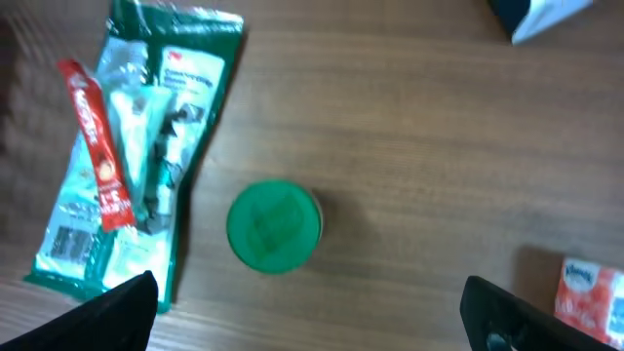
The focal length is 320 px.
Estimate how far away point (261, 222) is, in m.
0.219
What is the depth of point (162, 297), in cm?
29.4
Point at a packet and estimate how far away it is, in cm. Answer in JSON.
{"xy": [136, 146], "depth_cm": 27.8}
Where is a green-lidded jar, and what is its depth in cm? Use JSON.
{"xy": [275, 226], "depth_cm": 21.8}
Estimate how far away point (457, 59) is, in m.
0.298
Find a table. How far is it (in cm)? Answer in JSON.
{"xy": [440, 146], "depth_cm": 29.5}
